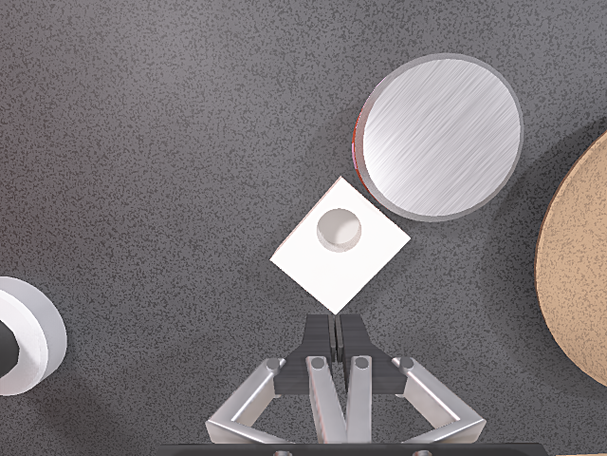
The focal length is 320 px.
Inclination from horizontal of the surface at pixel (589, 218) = 0 degrees
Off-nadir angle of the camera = 13 degrees
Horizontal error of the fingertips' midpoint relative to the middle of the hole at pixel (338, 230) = 2.6cm
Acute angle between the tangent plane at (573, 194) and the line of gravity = 68 degrees
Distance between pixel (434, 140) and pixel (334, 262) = 8.6cm
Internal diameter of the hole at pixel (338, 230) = 2.6cm
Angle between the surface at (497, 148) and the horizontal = 0 degrees
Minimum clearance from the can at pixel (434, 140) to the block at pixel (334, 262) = 0.3cm
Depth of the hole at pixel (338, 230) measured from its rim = 2.1cm
